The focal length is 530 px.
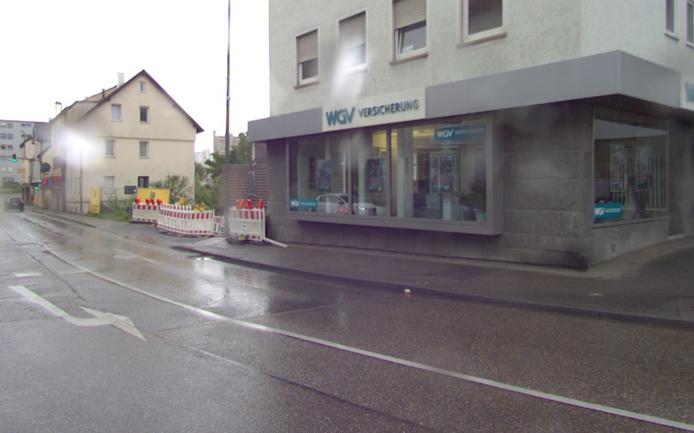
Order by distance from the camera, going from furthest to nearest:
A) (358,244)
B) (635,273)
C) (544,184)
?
(358,244), (544,184), (635,273)

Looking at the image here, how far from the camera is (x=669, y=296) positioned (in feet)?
26.2

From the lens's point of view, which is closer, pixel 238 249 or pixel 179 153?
pixel 238 249

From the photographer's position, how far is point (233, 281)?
17159 millimetres

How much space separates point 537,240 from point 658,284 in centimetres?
215

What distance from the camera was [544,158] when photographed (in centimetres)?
1018

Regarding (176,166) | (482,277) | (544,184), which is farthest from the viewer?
(176,166)

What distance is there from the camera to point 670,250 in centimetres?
1127

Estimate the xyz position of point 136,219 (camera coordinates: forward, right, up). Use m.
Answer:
(27.83, -11.62, -0.20)

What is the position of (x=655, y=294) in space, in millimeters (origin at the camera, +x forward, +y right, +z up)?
(8187, 4368, -1073)

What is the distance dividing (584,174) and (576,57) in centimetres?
201

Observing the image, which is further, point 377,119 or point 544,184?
point 377,119

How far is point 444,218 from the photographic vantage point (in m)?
11.9

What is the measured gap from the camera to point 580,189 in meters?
9.77

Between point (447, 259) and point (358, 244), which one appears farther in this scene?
point (358, 244)

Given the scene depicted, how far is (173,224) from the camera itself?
23086mm

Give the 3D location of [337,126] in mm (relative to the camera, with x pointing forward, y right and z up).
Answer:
(13237, -246, 2221)

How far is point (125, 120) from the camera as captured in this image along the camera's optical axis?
4106 cm

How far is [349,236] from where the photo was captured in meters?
14.0

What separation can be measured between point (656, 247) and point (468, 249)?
3.74 metres

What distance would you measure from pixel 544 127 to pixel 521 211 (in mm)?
1592

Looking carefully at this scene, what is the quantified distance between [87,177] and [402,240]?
114ft

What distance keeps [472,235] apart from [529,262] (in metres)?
1.28
